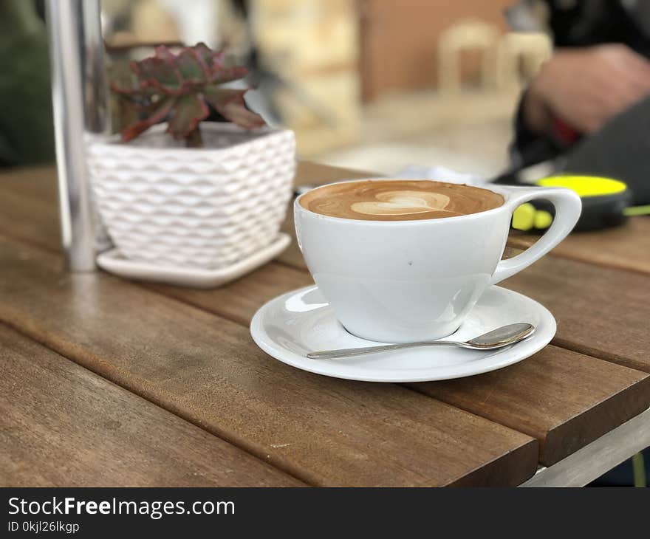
Operator: Tell me the distance from the viewpoint to the white saucer at (423,364). Reply in plain English.
Robot: The distance between the lens and the white saucer at (423,364) is 647 mm.
Operator: Give me the depth of the white textured ceramic planter at (194,194). Reply in plain English.
Robot: The estimated depth of the white textured ceramic planter at (194,194) from the camera is 807 mm.
Operator: The teaspoon at (471,344) and the white square tray under planter at (190,273): which is further from the camera? Reply in plain English.
Robot: In terms of distance to the camera, between the teaspoon at (471,344) and the white square tray under planter at (190,273) the larger belongs to the white square tray under planter.
Operator: i need the depth for pixel (519,421)
Reply in plain English.
Robot: The camera is separated from pixel (519,421) by 612 mm.
Operator: Which has the larger depth value, the white ceramic coffee cup at (420,263) or pixel (86,116)? Reply in plain English.
Robot: Seen from the camera, of the white ceramic coffee cup at (420,263) and pixel (86,116) the further one is pixel (86,116).
